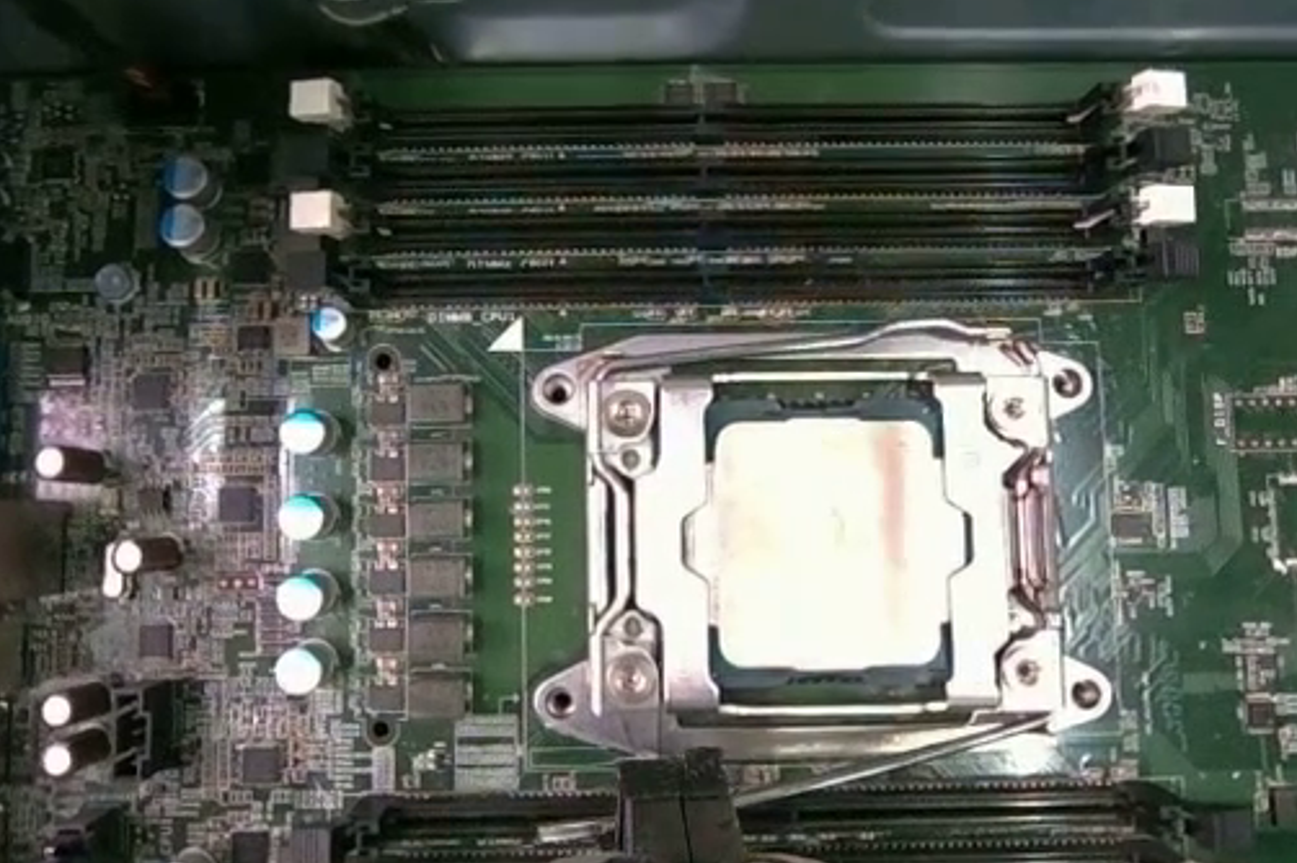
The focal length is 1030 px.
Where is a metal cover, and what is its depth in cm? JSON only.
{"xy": [667, 551], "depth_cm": 17.9}
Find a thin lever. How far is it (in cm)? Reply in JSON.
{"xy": [928, 755], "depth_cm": 18.0}
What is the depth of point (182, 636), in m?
0.183
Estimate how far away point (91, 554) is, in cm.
18.4
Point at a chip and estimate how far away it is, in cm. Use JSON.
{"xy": [828, 543], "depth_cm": 17.8}
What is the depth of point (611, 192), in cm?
19.0
